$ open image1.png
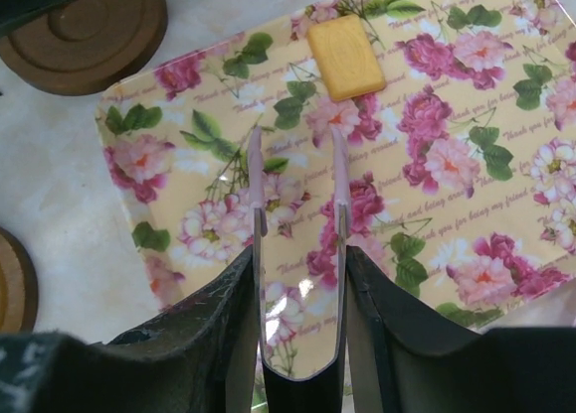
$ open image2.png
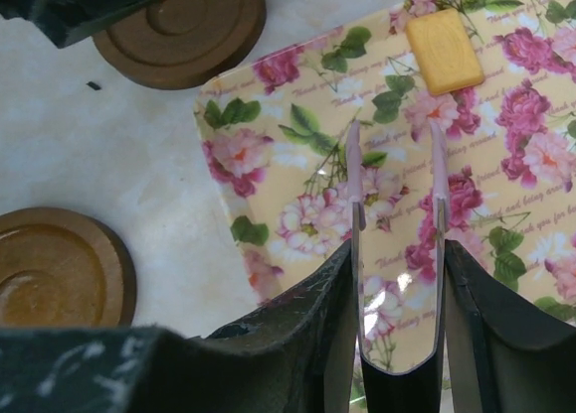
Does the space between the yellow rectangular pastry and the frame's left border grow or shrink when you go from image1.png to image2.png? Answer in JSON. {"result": "grow"}
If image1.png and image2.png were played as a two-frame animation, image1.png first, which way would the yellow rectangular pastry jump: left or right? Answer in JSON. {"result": "right"}
